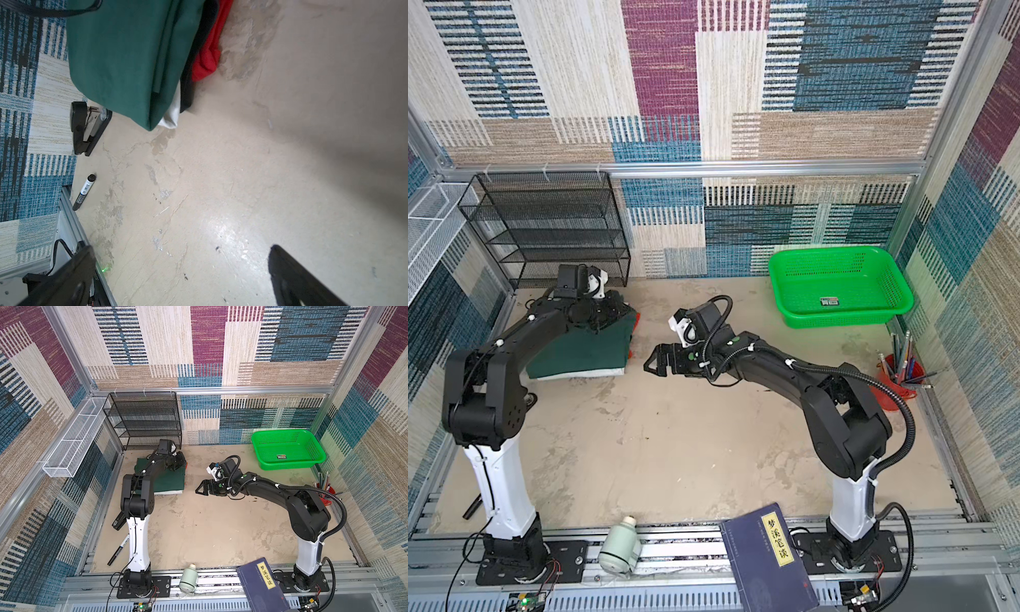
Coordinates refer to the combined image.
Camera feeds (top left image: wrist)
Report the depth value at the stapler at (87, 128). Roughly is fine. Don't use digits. Thirty-eight centimetres.
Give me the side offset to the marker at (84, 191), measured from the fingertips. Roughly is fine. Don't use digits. Twenty-three centimetres left.
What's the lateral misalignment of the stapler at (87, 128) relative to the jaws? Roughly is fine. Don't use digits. Twenty centimetres left.
